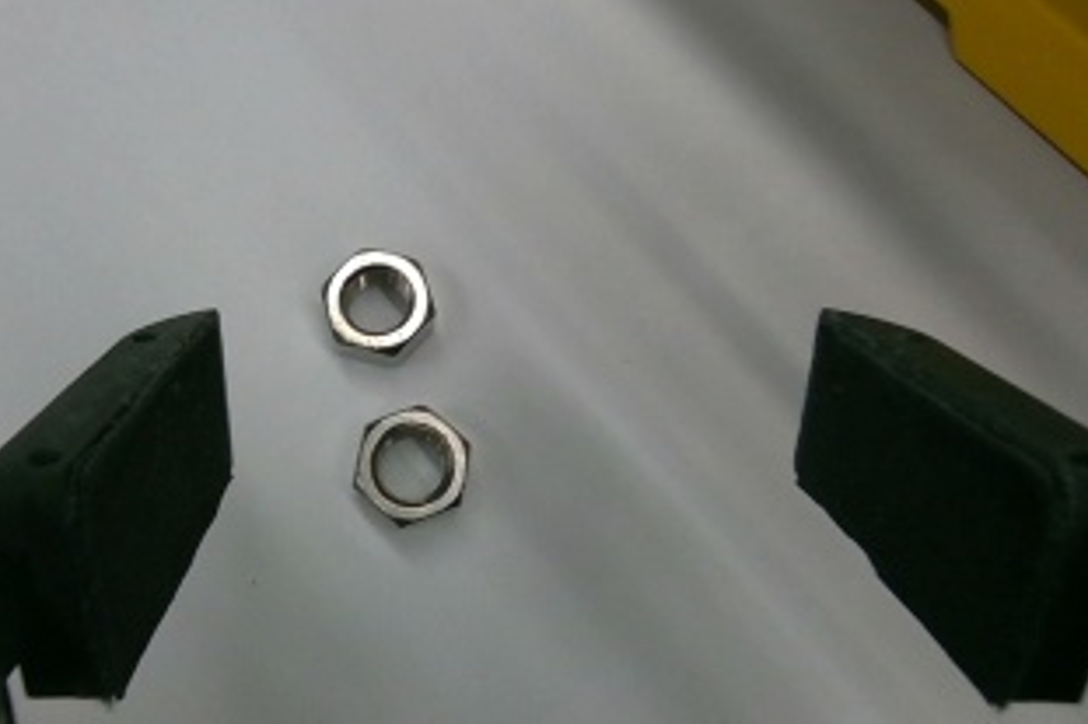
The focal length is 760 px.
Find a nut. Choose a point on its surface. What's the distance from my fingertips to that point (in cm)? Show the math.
Where the fingertips would meet: at (506, 348), depth ≈ 11.2 cm
Nut: at (418, 424), depth ≈ 14.6 cm
Ahead = object depth - fingertip depth = 14.6 - 11.2 = 3.4 cm
Right of the fingertips ≈ -1.4 cm
Down from the fingertips ≈ 1.7 cm
Total distance = sqrt(ahead^2 + right^2 + down^2) = sqrt(3.4^2 + (-1.4)^2 + 1.7^2) = 4.1 cm
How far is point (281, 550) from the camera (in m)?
0.146
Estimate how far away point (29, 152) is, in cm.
16.9
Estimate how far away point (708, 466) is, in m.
0.154
